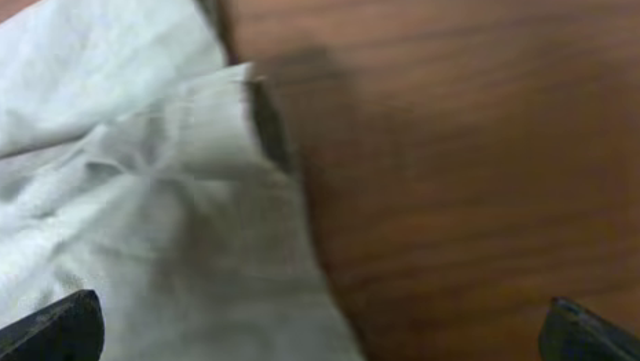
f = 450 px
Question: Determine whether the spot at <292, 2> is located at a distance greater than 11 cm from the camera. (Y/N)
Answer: Y

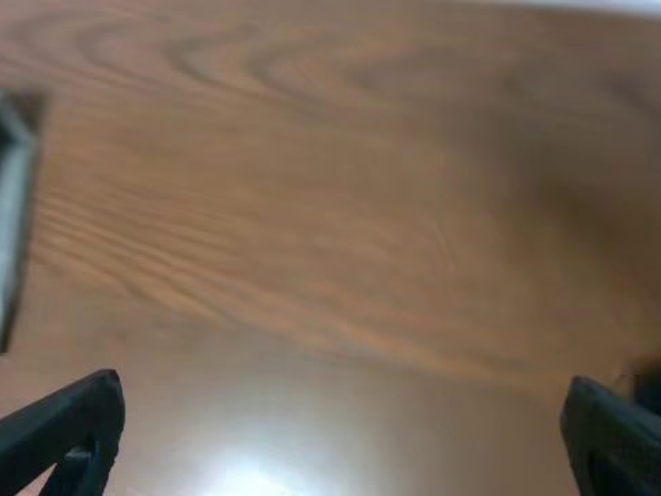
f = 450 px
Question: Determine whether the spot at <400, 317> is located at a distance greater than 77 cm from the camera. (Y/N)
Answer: N

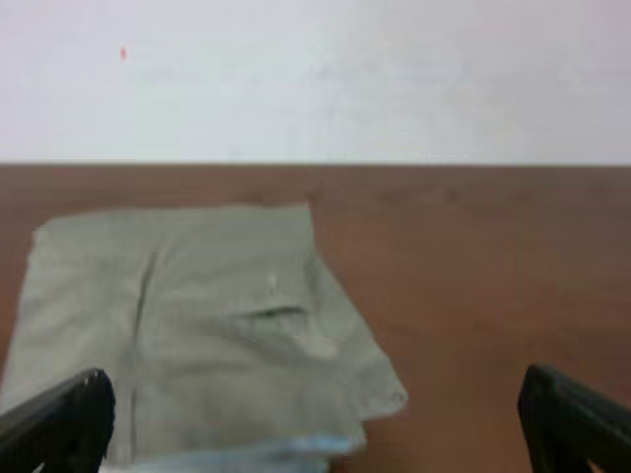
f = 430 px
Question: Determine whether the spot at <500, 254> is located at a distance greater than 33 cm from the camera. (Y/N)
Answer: Y

